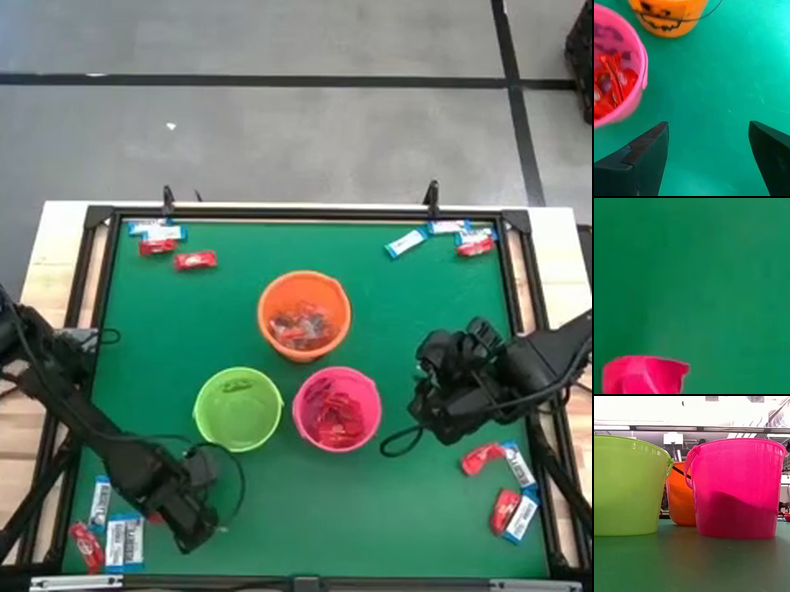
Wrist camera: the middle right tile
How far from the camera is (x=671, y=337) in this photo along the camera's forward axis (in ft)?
0.44

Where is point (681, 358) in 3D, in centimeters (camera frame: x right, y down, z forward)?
(-0.4, 1.9, 13.9)

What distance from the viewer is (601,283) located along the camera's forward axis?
122 millimetres

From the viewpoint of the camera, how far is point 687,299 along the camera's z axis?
5.26 inches

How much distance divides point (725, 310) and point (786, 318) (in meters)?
0.02

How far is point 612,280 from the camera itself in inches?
4.85

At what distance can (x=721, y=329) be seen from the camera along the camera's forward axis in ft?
0.46

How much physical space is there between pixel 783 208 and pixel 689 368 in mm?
54

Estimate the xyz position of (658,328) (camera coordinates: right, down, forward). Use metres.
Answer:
(-0.010, 0.010, 0.133)

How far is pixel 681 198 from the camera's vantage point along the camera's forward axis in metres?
0.12

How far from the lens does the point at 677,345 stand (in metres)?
0.14

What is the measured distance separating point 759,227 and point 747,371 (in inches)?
1.84

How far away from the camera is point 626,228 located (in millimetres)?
120

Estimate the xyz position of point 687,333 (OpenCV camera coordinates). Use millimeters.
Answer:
(-2, 12, 137)

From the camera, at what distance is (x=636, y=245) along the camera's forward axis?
12.3 cm
